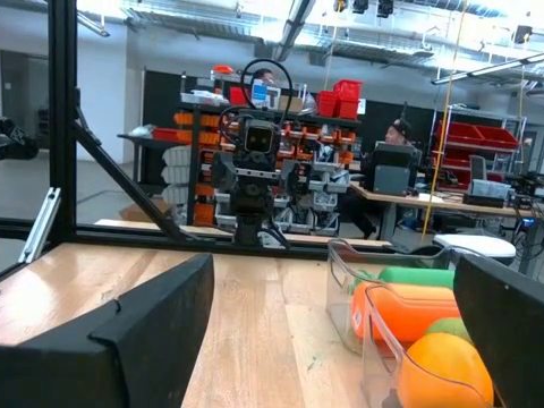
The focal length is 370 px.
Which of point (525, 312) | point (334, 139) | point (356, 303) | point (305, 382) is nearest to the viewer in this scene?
point (525, 312)

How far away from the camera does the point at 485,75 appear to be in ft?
15.643

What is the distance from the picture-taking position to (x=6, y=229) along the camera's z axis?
0.722 m

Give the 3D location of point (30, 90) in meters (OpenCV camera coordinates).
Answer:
(-2.815, -1.329, 4.470)

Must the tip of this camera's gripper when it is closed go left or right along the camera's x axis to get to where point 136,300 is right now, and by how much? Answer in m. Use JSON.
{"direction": "left", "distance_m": 0.045}

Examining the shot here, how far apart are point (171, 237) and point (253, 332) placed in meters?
0.343

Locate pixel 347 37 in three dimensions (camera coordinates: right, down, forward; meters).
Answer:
(0.987, -2.156, 4.725)

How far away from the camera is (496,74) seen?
15.559 ft

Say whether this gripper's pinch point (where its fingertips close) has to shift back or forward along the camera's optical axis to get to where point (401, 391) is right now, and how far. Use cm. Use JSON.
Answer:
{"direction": "forward", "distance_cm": 17.3}

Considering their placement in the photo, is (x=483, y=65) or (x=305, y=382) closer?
(x=305, y=382)

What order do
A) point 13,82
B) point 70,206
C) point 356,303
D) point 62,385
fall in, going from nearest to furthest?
1. point 62,385
2. point 356,303
3. point 70,206
4. point 13,82

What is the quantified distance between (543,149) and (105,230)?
18.807 ft

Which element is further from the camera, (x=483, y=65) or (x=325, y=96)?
(x=483, y=65)

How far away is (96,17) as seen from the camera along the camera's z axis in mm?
4768

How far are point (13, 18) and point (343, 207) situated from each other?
4.343m

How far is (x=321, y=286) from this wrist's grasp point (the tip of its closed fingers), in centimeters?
55.0

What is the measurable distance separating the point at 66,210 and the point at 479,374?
712 millimetres

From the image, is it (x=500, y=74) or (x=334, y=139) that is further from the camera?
(x=500, y=74)

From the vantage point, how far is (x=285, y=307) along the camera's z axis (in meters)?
0.553

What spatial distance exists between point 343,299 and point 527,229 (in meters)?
2.584

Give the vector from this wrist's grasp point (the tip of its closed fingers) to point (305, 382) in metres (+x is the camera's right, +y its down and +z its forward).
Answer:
(0.019, 0.172, 0.282)

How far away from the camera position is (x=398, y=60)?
4835 millimetres

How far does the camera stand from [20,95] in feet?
14.632

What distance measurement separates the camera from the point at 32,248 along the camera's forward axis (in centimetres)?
63.8

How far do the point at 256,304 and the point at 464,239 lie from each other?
1.886m

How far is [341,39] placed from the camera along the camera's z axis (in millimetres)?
4731

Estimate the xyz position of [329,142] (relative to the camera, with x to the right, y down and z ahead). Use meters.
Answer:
(0.367, -0.390, 2.318)
